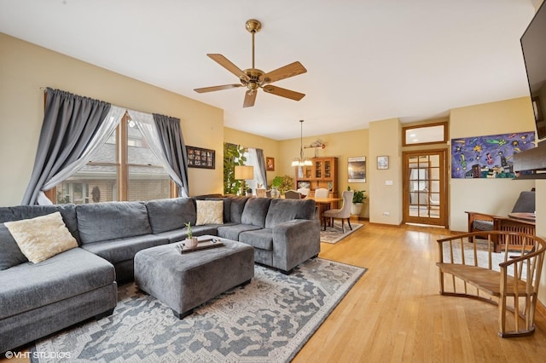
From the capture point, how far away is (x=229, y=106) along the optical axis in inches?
181

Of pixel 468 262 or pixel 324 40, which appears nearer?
pixel 324 40

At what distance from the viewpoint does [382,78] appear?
3316 mm

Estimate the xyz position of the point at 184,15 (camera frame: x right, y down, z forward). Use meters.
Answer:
(-0.85, -1.59, 2.08)

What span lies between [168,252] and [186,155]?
7.36ft

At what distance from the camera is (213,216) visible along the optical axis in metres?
3.74

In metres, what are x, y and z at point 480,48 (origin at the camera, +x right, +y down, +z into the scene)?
(2.48, -1.59, 2.59)

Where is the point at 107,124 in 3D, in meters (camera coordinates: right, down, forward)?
(-2.37, -0.81, 3.12)

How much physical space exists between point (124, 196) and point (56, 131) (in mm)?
1160

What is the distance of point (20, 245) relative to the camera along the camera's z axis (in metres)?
1.98

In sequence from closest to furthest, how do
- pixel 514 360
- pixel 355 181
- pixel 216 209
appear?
pixel 514 360
pixel 216 209
pixel 355 181

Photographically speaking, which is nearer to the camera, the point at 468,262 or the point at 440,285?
the point at 440,285

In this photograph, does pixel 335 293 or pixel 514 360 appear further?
pixel 335 293

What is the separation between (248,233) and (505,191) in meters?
5.03

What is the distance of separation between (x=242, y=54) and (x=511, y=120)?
518 cm

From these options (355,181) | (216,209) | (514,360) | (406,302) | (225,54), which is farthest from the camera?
(355,181)

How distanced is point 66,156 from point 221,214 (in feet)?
7.22

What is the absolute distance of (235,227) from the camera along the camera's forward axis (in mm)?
3496

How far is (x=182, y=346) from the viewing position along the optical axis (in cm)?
158

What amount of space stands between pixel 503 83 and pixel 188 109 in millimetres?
5410

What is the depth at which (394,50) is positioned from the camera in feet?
8.54

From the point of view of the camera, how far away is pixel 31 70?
2.54 m

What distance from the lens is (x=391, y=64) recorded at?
290cm
